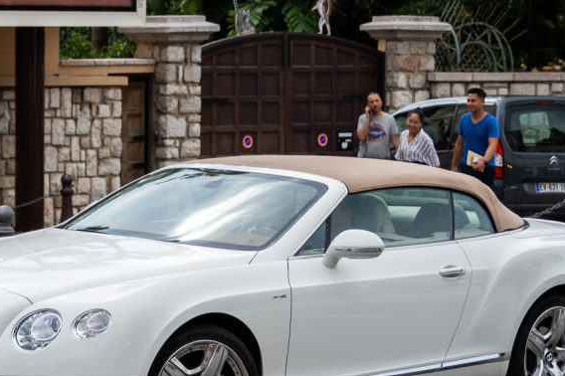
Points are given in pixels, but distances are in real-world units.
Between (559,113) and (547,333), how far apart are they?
34.1 ft

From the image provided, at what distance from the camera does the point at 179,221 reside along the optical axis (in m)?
8.63

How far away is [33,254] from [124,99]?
42.7 feet

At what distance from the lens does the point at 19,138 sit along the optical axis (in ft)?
61.3

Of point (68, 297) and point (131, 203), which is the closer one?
point (68, 297)

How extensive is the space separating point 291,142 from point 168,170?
42.2ft

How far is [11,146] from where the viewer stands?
19416mm

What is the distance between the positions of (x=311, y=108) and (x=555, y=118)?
14.0ft

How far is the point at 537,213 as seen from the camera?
18.9 meters

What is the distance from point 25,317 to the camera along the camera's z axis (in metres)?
7.35

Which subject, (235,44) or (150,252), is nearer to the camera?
(150,252)

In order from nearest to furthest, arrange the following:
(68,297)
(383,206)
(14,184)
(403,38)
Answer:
(68,297) < (383,206) < (14,184) < (403,38)

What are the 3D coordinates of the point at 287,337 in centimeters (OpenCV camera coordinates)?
(3, 75, 795)

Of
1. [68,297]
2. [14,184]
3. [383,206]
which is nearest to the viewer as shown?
[68,297]

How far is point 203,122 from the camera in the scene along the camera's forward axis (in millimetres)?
21493

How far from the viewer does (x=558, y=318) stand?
9.43 meters

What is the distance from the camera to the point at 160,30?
20.6 meters

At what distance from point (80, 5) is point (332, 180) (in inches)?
401

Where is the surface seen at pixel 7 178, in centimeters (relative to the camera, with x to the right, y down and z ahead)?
(-335, -12, 1937)

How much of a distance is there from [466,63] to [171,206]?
62.0ft

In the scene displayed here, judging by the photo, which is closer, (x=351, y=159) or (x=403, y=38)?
(x=351, y=159)

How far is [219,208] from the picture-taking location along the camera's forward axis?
8.66 metres

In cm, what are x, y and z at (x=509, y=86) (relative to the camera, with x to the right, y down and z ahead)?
(343, -154, 2439)
